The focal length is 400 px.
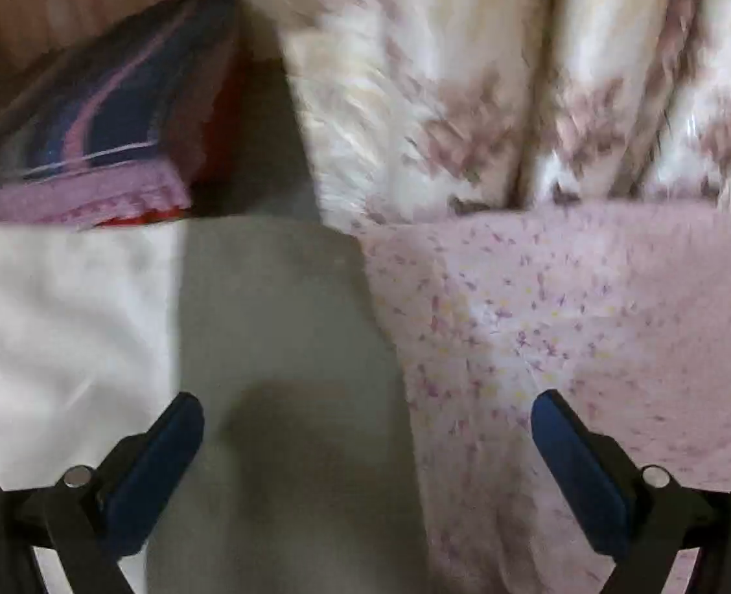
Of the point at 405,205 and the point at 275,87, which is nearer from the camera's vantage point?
the point at 405,205

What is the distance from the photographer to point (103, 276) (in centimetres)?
14.7

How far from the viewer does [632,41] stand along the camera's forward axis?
5.32 inches

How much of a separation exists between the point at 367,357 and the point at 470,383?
0.045m

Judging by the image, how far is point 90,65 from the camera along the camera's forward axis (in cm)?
120.2

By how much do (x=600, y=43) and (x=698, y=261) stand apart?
13.3 cm

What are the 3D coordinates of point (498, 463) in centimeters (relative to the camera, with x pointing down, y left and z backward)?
(6.0, -4.7, -12.9)

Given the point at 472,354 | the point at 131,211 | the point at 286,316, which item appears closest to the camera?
the point at 286,316

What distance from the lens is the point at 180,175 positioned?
957 mm

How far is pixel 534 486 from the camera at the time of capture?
122 millimetres

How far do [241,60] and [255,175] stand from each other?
0.791 m

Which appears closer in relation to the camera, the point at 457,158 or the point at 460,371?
the point at 460,371

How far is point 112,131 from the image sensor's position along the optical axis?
0.828 metres

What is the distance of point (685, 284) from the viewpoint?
0.531 feet

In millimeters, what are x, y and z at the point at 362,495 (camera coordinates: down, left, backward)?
(57, 1, -105)

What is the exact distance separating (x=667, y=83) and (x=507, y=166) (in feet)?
0.418

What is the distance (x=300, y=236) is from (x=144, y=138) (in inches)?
36.40

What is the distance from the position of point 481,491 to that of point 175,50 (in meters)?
1.470

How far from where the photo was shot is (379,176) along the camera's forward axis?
217 millimetres

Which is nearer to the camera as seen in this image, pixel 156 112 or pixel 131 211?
pixel 156 112

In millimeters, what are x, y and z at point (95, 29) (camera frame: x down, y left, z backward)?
(-1907, 1980, -1897)

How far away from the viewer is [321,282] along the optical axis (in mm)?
146

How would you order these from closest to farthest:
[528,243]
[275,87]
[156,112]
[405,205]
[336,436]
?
[336,436], [528,243], [405,205], [156,112], [275,87]
